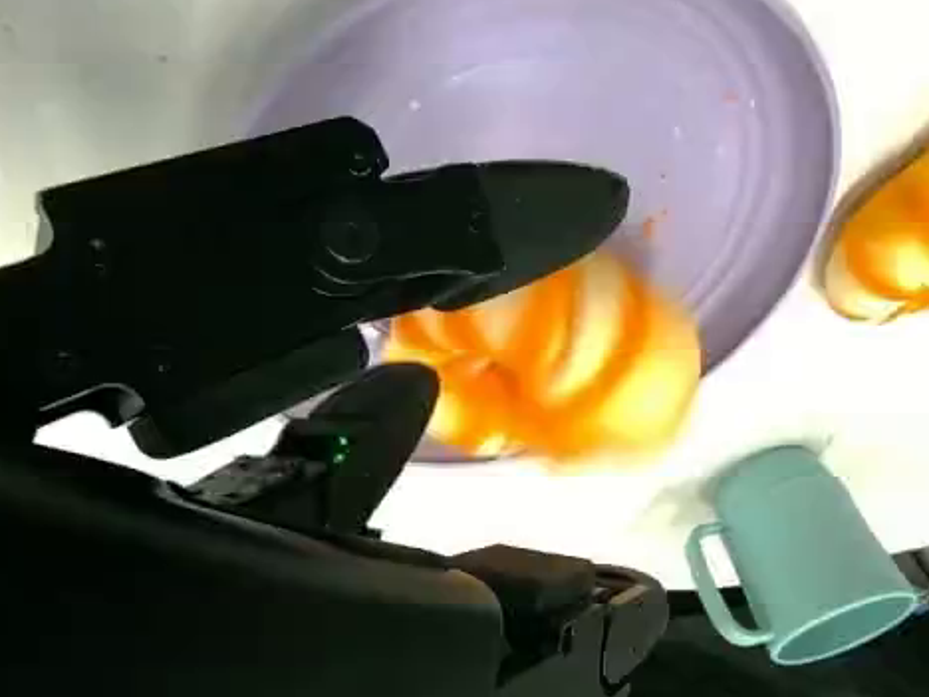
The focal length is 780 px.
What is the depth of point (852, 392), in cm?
39.3
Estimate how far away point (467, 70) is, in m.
0.203
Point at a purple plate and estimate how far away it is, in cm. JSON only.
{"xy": [632, 56], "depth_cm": 21.2}
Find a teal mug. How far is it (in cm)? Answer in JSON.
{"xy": [826, 590], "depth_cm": 37.3}
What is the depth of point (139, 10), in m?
0.176
